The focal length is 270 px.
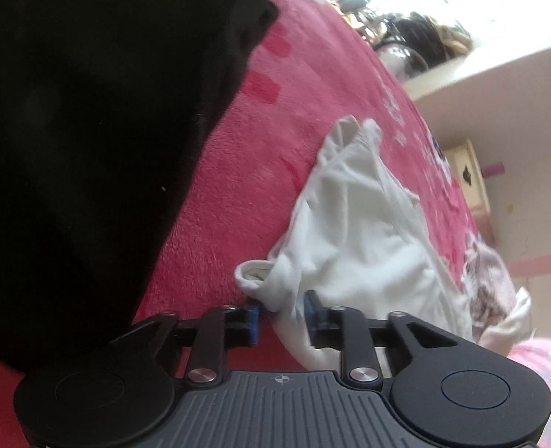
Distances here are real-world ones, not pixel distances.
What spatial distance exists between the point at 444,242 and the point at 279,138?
477 millimetres

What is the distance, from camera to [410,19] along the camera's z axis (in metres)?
1.319

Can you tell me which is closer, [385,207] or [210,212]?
[210,212]

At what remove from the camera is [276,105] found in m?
0.216

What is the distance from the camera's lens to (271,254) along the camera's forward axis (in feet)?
0.549

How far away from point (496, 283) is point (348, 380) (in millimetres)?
849

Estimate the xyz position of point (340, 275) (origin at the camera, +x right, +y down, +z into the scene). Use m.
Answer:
(0.043, 0.034, 0.177)

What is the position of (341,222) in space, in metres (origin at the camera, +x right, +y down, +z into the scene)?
(0.047, -0.001, 0.192)

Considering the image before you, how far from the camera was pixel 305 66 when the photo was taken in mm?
269

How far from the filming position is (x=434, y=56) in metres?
1.420

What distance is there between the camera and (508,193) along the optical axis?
1362 mm

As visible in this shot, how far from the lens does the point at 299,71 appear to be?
0.258 m

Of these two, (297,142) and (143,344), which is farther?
(297,142)

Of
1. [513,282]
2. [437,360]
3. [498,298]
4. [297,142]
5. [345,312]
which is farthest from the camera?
[513,282]

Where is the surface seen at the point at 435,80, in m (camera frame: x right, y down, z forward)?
(0.963, -0.887, 1.315)

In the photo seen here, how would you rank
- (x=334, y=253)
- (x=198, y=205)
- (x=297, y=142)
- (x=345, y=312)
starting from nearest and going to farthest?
1. (x=345, y=312)
2. (x=198, y=205)
3. (x=334, y=253)
4. (x=297, y=142)

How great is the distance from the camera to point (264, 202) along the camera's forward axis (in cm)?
18.1

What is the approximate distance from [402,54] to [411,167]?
1640 millimetres

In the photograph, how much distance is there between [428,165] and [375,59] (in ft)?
0.821

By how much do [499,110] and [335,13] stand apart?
1.538m

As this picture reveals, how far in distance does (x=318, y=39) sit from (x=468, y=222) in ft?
2.611

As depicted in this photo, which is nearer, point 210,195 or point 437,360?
point 437,360

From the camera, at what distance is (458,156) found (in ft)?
4.533
